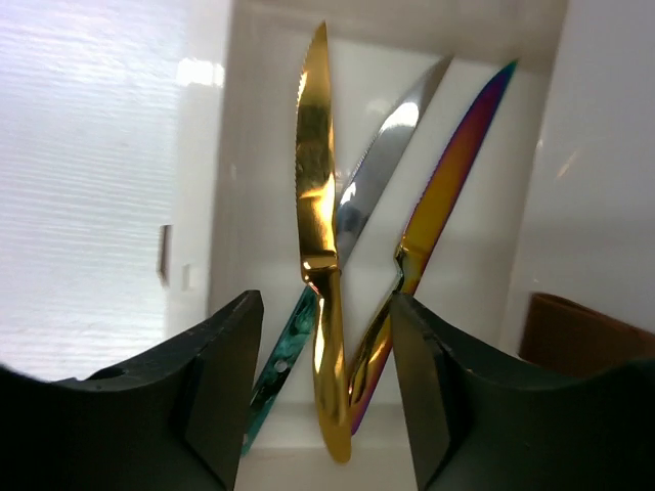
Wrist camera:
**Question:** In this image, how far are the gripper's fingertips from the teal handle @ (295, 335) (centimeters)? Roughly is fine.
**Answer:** 7 centimeters.

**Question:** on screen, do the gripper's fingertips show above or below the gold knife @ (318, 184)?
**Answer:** Below.

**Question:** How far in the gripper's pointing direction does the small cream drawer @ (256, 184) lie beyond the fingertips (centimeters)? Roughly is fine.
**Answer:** 7 centimeters.

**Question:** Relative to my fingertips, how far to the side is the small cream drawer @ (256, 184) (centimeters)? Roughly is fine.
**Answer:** 3 centimeters to the left.

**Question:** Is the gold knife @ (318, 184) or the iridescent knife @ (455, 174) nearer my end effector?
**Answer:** The gold knife.

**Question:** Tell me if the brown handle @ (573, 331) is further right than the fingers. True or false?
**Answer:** True.

